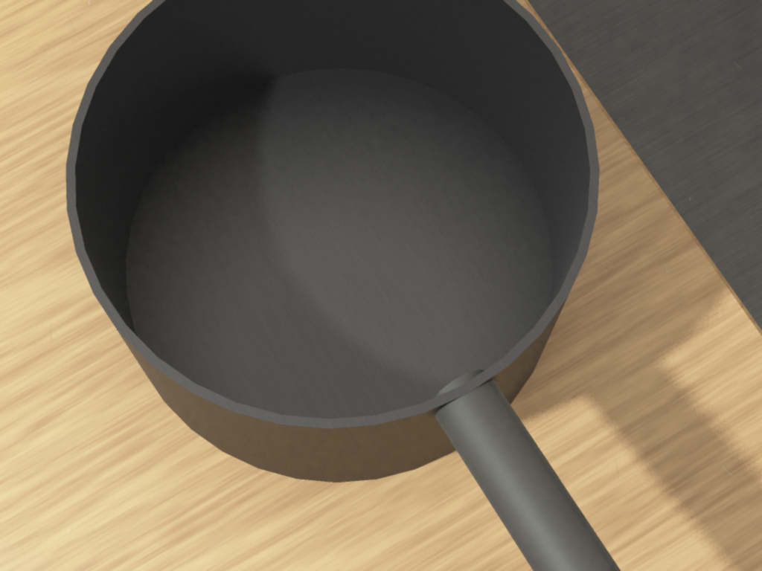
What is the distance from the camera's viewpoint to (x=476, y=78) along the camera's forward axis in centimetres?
59.3

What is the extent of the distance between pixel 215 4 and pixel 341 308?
120 millimetres

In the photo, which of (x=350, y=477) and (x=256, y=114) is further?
(x=256, y=114)

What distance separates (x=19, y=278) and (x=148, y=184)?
59 millimetres

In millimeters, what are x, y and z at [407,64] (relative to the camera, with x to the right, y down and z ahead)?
(10, -84, 612)

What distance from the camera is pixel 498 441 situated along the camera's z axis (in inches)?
18.97

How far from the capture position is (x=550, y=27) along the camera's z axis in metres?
1.387

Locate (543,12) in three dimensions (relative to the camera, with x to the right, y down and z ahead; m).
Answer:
(0.140, -0.236, 1.391)

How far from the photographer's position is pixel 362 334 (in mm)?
590

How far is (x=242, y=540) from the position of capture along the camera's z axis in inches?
22.46

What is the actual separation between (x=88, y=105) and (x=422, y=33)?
132 mm

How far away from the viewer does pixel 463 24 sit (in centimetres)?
56.5

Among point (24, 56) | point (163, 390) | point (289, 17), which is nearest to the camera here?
point (163, 390)

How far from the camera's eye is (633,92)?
4.486ft

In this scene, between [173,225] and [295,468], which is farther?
[173,225]

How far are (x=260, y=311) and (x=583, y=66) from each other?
0.835m

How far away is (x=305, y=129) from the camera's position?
0.616 metres

